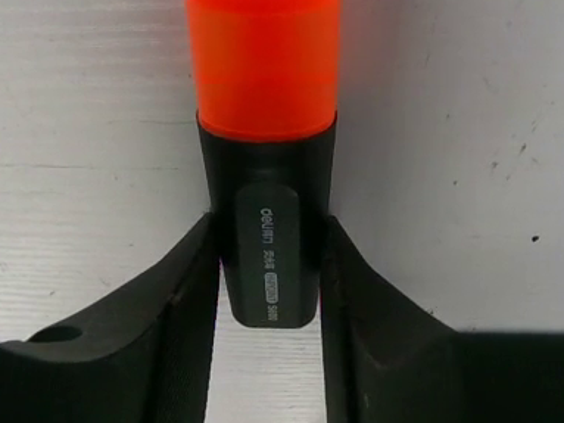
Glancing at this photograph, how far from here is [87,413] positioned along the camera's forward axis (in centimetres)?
5.6

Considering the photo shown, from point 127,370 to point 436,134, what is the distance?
0.088m

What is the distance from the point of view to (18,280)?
171 mm

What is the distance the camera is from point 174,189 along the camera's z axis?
142 millimetres

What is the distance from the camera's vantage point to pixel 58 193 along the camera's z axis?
0.144 metres

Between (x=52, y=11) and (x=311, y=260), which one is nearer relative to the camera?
(x=52, y=11)

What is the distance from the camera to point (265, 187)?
12.0 centimetres

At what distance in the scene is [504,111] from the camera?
12.1cm

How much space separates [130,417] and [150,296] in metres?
0.032

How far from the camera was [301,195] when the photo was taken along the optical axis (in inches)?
4.81

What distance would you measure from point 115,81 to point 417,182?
72mm

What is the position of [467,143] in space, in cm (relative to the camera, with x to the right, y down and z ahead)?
(4.2, -1.5, 12.8)

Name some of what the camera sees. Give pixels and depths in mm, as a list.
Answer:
- orange-capped highlighter [262, 44]: 96 mm

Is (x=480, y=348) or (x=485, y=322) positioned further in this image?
(x=485, y=322)

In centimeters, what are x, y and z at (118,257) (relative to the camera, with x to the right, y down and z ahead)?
(-4.5, 1.2, 16.1)

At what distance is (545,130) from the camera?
4.90 inches

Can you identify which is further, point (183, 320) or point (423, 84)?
point (423, 84)

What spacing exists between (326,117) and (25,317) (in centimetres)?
12.5
